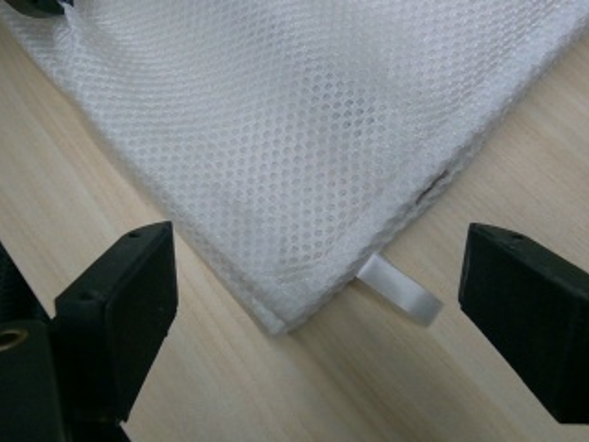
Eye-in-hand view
further back: pixel x=131, y=19 or pixel x=586, y=96: Pixel x=131, y=19
pixel x=135, y=124 observed depth: 16.6 cm
camera depth of pixel x=151, y=201: 16.0 cm
pixel x=116, y=34 or pixel x=346, y=288 in front: Pixel x=346, y=288
camera-to-pixel x=433, y=50 distance: 15.6 cm
